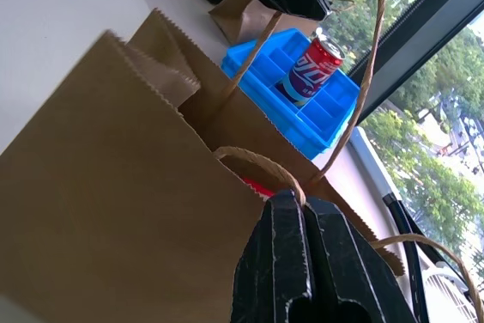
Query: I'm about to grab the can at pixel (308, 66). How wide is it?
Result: Roughly 5.0 centimeters
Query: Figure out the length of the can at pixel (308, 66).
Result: Roughly 10.1 centimeters
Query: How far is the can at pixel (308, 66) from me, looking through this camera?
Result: Roughly 47.9 centimeters
